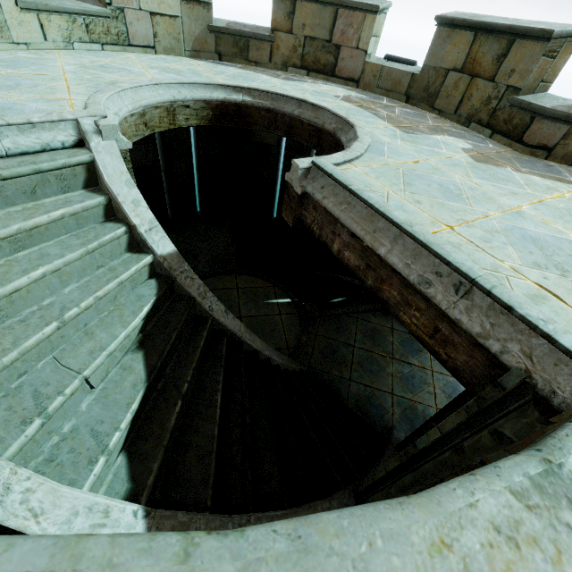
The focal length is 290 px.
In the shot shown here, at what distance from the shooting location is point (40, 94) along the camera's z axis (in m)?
3.41

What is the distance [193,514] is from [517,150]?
6.47 meters

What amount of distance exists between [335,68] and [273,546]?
27.8 feet

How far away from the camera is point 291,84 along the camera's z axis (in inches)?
238

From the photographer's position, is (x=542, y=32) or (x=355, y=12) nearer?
(x=542, y=32)

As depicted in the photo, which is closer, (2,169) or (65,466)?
(65,466)

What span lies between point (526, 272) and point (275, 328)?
17.7ft

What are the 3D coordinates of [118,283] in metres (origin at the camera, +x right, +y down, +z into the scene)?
(-1.68, -0.02, 2.87)

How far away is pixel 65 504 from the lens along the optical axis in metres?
1.94

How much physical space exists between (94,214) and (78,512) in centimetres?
251

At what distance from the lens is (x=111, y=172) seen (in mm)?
2885

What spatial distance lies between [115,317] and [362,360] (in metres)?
5.36

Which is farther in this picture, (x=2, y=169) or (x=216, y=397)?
(x=216, y=397)

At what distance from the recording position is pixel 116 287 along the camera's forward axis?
113 inches

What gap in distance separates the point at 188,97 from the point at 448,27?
490 cm

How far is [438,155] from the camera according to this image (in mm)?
3879

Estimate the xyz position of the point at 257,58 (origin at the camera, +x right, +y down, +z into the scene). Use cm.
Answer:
(-69, -554, 696)

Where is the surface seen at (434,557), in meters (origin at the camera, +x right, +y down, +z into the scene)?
(0.40, 0.73, 0.77)

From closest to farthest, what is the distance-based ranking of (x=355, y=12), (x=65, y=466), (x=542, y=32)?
(x=65, y=466), (x=542, y=32), (x=355, y=12)

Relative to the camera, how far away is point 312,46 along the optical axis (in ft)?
22.0

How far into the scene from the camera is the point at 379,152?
361cm

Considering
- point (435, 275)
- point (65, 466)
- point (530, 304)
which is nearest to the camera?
point (530, 304)

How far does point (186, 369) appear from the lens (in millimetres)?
3143
